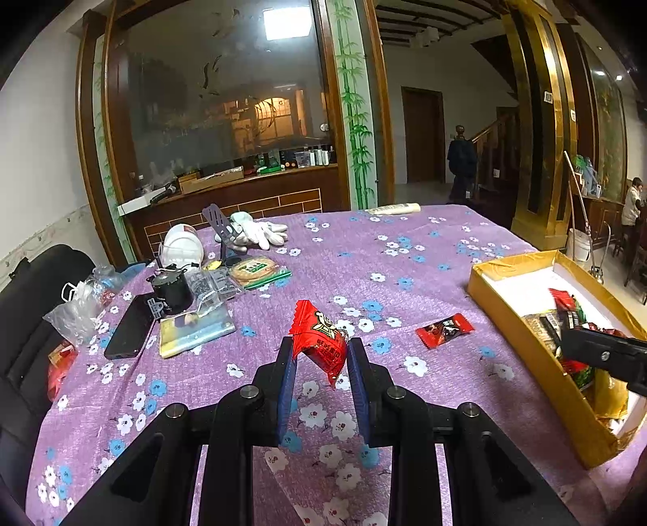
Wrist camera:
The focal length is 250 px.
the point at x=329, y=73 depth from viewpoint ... 0.891 m.
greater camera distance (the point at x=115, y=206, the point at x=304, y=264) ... The point at x=115, y=206.
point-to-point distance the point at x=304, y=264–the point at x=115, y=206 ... 1.489 m.
